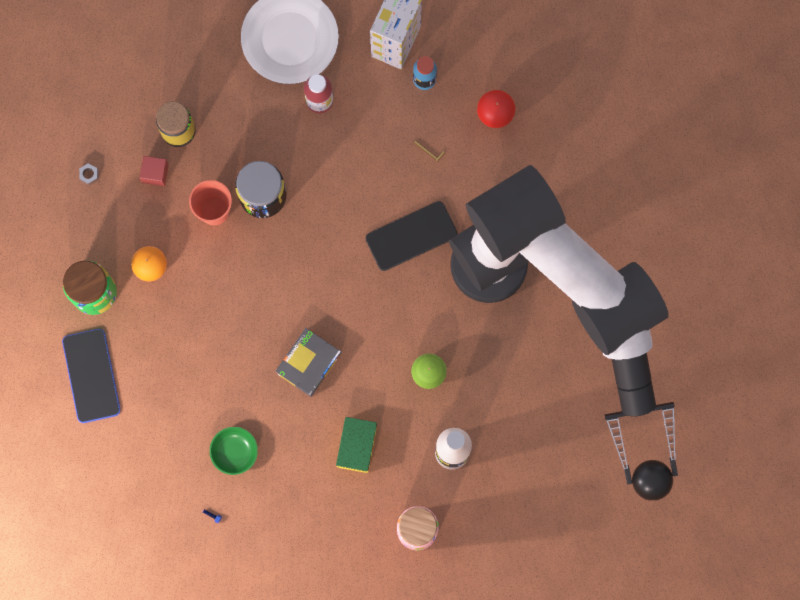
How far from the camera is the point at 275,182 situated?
3.53 metres

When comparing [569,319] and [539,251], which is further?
[569,319]

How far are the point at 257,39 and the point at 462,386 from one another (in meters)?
0.74

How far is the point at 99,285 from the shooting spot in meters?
3.49

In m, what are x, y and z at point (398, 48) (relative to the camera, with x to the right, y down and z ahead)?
(-0.003, -0.443, 3.550)

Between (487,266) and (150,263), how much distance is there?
610 millimetres

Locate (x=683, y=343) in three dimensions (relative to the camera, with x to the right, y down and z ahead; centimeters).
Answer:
(50.6, 7.8, 359.2)

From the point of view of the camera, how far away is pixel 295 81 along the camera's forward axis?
365.3 cm

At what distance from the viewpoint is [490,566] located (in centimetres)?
352.7

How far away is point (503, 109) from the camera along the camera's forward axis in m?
3.60

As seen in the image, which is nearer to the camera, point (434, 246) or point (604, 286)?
point (604, 286)

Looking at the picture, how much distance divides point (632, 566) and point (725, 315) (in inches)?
18.83

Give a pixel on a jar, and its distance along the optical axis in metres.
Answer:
(417,528), 3.412 metres

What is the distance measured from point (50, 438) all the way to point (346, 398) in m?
0.53

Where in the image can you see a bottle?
[453,448]

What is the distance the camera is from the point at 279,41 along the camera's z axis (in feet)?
12.07

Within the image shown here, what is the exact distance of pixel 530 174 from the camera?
3016 millimetres

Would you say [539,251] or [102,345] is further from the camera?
[102,345]

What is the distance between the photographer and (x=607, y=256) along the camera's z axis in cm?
361.7
